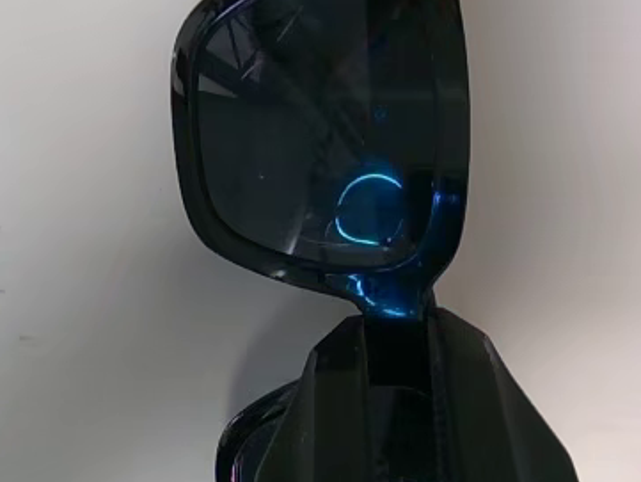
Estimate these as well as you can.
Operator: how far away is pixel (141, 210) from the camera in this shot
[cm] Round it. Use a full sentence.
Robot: The range from the camera to pixel (141, 210) is 14cm.
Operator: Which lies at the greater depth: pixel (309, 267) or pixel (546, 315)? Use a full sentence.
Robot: Depth comparison of pixel (309, 267) and pixel (546, 315): the farther is pixel (546, 315).
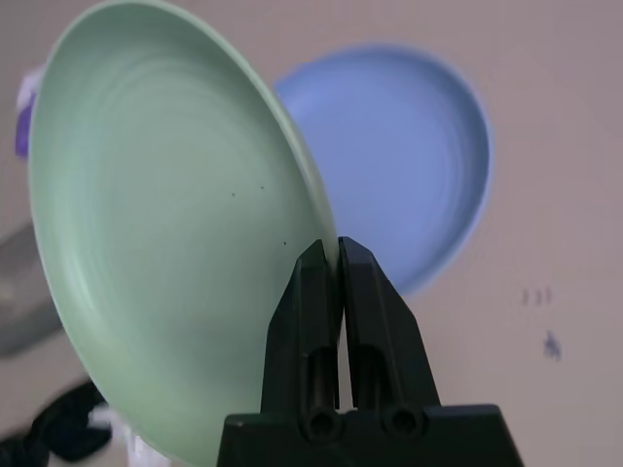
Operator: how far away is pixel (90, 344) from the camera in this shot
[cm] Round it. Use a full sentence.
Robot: The range from the camera to pixel (90, 344) is 19cm.
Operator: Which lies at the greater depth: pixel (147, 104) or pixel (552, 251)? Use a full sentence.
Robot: Depth comparison of pixel (147, 104) and pixel (552, 251): the farther is pixel (552, 251).
